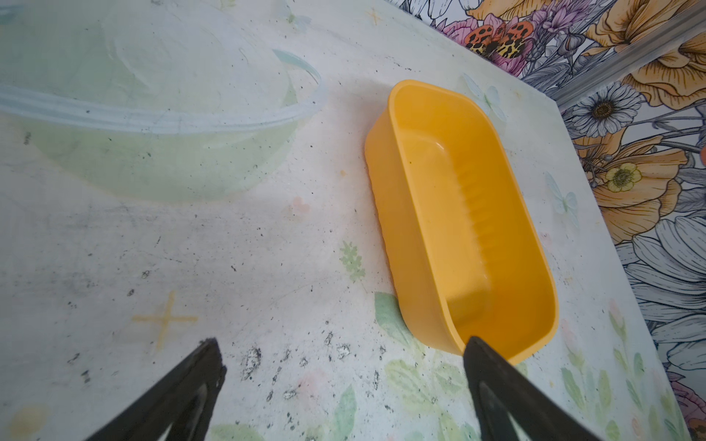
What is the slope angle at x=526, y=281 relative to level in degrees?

89 deg

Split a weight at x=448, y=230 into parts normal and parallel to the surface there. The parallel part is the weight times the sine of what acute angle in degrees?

1 deg

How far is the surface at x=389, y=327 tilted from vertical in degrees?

90 deg

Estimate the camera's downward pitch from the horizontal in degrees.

56 deg

